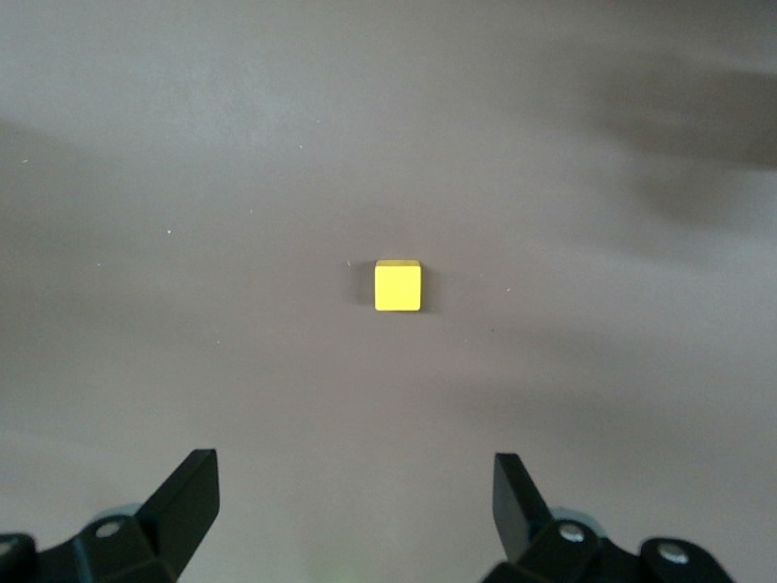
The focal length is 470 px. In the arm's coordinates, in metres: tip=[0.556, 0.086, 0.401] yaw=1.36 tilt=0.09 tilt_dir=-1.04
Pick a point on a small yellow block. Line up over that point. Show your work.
Small yellow block: pixel (397, 276)
Spot straight below the gripper: (399, 290)
Error right in the picture ≈ -0.002 m
Error up in the picture ≈ 0.016 m
Picture right, in the arm's axes = (cos(yaw), sin(yaw)) = (cos(1.36), sin(1.36)) = (0.209, 0.978)
Picture up, in the arm's axes = (-sin(yaw), cos(yaw)) = (-0.978, 0.209)
Move = error right × picture right + error up × picture up = -0.002 × (0.209, 0.978) + 0.016 × (-0.978, 0.209) = (-0.016, 0.001) m
New position = tip + move = (0.556, 0.086) + (-0.016, 0.001) = (0.540, 0.087) m
Length of the move = √((-0.016)² + 0.001²) = 0.016 m
Lined up to begin with (within 0.02 m)? 0.016 < 0.02, so yes
